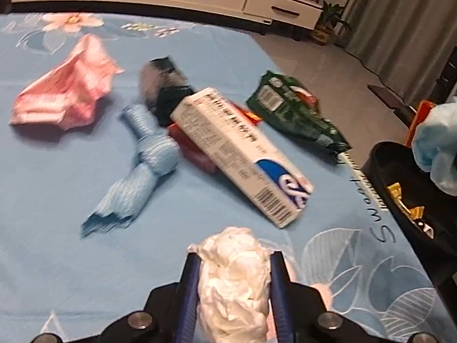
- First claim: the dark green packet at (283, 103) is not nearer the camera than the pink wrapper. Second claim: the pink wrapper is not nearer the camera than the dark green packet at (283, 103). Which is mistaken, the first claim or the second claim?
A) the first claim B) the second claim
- B
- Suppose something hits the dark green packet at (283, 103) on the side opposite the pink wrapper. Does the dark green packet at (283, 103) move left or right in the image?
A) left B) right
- A
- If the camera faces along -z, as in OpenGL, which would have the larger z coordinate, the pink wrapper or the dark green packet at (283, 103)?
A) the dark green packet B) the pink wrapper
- B
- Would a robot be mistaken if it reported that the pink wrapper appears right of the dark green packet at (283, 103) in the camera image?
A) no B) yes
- B
